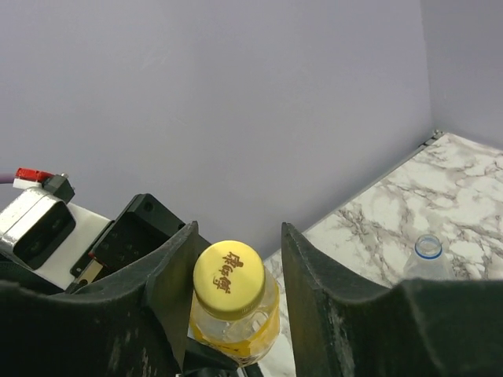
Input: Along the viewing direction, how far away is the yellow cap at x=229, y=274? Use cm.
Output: Roughly 12.0 centimeters.
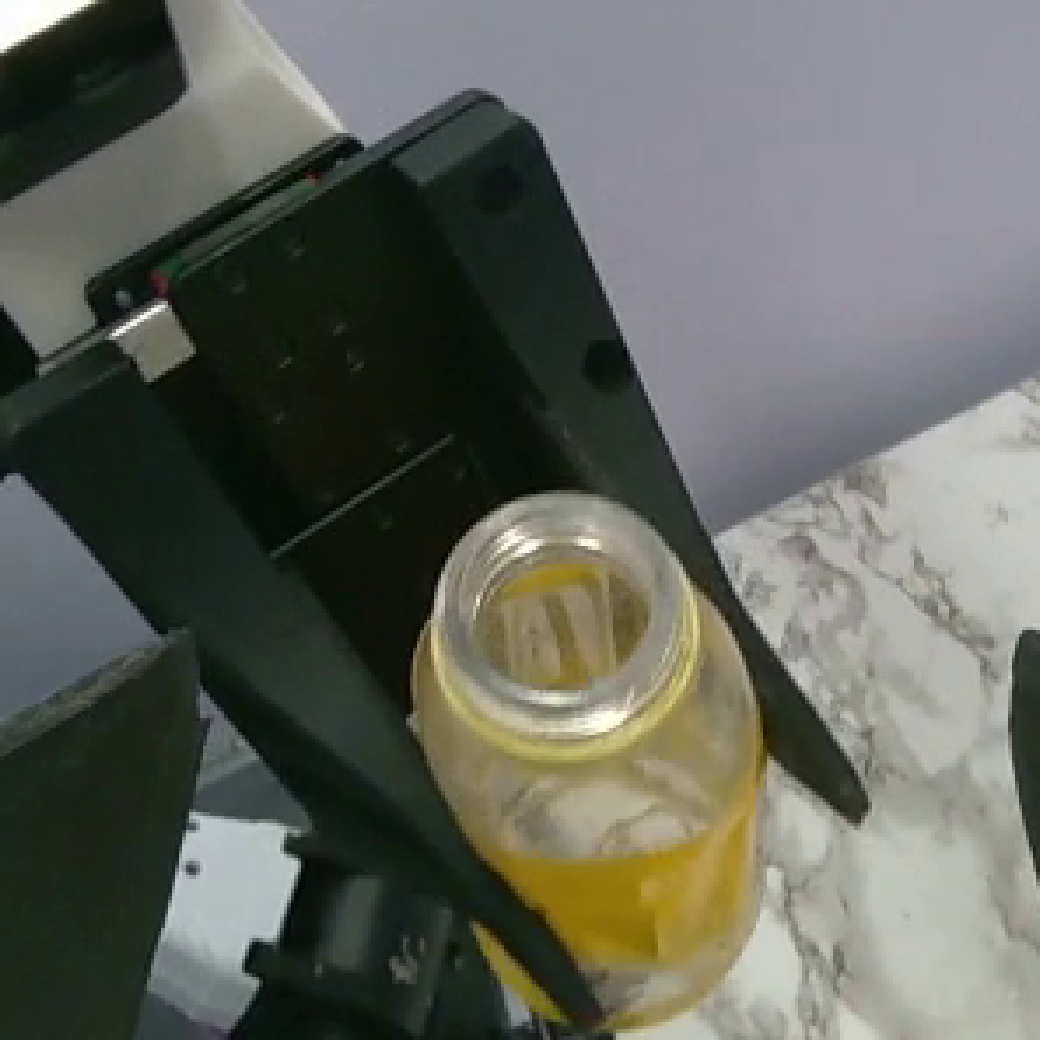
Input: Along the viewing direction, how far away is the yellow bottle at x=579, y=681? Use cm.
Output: Roughly 17.5 centimeters.
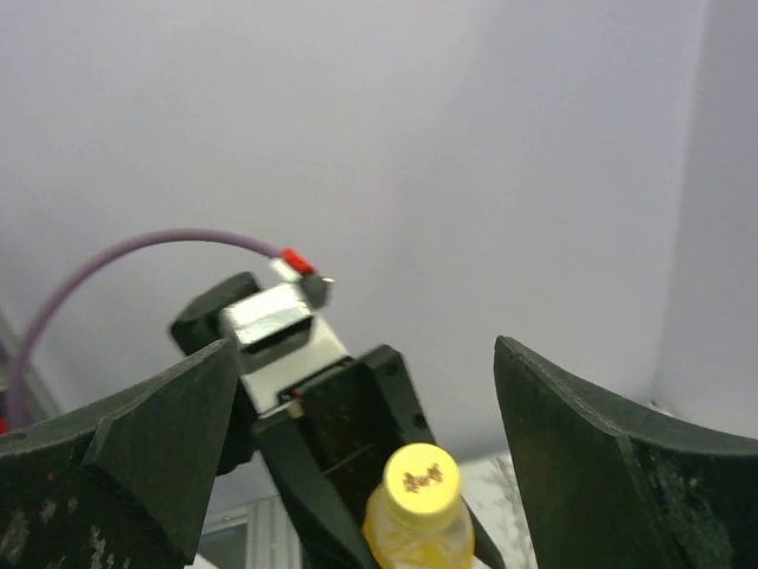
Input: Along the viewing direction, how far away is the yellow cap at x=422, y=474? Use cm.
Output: Roughly 18.1 centimeters.
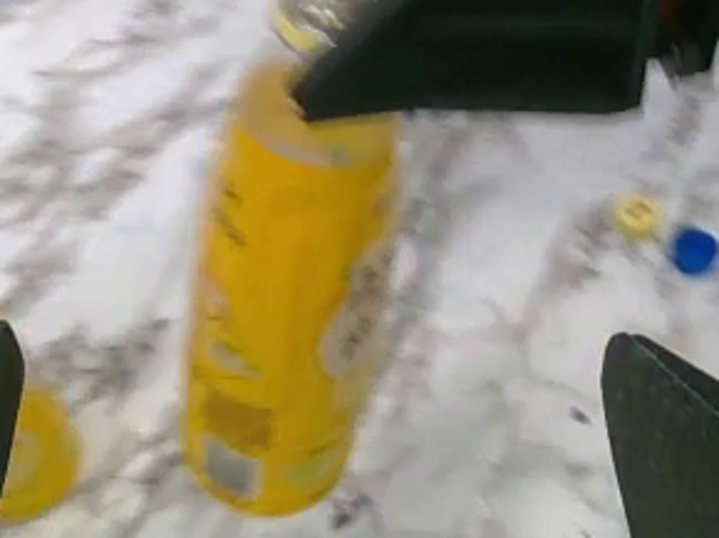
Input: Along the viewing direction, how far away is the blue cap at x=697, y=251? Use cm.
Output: Roughly 63.1 centimeters.
